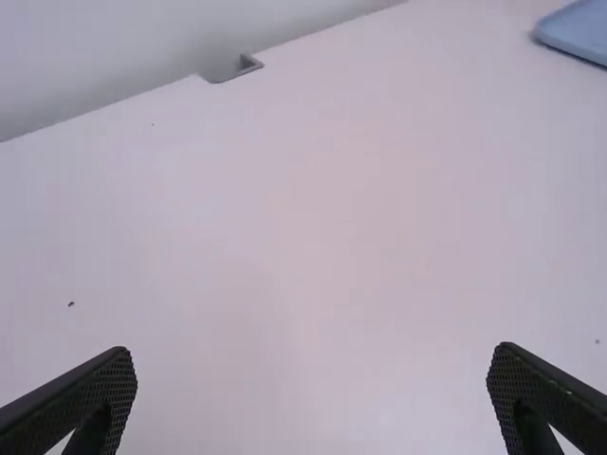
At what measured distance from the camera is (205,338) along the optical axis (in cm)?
20.3

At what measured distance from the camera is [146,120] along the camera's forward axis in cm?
32.6

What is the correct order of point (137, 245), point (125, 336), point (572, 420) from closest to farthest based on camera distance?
point (572, 420) → point (125, 336) → point (137, 245)

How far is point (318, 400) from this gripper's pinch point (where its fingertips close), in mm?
105

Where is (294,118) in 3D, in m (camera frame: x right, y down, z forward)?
(-0.016, -0.104, 0.340)

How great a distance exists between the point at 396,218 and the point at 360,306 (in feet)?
0.258

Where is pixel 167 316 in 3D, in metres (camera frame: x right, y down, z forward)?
(-0.082, 0.049, 0.210)

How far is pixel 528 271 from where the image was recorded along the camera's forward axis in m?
0.244

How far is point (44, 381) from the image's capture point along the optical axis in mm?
185

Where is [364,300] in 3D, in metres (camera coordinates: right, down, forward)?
(0.032, 0.042, 0.224)

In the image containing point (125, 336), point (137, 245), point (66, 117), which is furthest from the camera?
point (66, 117)

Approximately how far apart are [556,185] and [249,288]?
261 millimetres

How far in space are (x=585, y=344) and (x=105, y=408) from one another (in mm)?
245

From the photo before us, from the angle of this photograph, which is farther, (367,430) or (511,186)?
(511,186)

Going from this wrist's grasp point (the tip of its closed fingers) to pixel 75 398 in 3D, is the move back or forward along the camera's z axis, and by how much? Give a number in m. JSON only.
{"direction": "back", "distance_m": 0.023}

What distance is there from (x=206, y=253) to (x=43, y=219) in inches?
4.63

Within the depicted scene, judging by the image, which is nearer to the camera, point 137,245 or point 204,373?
point 204,373

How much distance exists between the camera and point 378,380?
0.194 meters

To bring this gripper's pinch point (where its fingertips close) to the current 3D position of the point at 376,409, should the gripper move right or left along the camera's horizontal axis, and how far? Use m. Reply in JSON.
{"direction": "right", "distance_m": 0.032}

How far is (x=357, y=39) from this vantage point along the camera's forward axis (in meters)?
0.454

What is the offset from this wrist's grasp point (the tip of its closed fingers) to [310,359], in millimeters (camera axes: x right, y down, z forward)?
(-1, 35, 105)

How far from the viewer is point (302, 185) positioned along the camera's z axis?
0.933ft

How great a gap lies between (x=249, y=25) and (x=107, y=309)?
1.154ft

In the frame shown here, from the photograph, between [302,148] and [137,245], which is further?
[302,148]

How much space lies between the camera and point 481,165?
31.2 cm

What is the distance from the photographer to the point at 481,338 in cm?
21.2

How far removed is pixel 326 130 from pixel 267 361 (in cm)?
21.1
